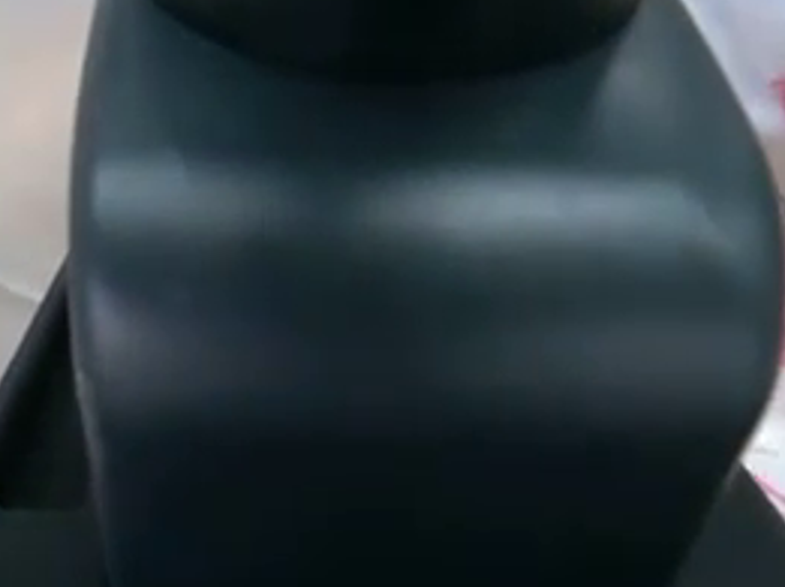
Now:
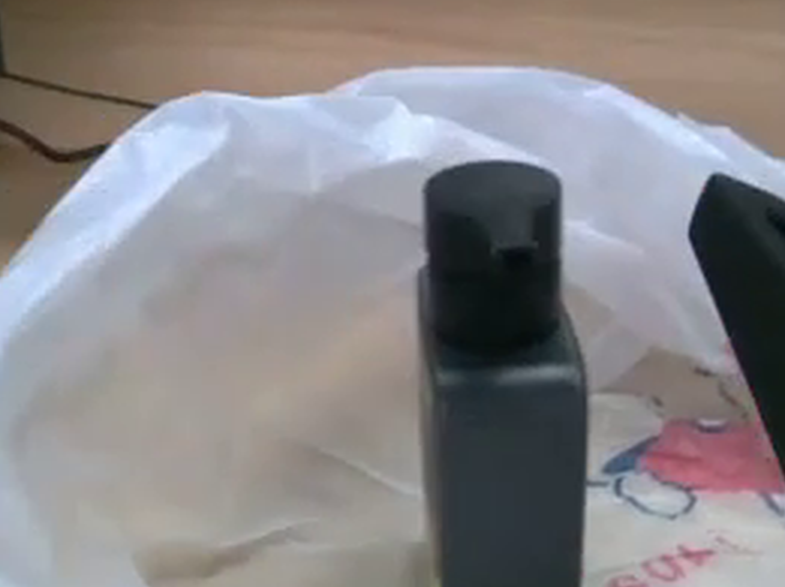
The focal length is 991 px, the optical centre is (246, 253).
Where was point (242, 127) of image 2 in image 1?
out of view
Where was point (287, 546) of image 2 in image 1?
out of view
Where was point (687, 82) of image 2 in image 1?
out of view
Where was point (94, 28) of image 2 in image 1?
out of view
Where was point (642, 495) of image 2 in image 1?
hidden
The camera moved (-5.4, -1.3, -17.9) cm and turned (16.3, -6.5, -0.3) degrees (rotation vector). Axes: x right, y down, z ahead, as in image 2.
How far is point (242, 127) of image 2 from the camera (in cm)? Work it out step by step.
Same point in image 1: out of view, so can't triangulate
Estimated depth ~ 28.4 cm
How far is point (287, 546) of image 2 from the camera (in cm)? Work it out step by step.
Same point in image 1: out of view, so can't triangulate
Estimated depth ~ 32.5 cm
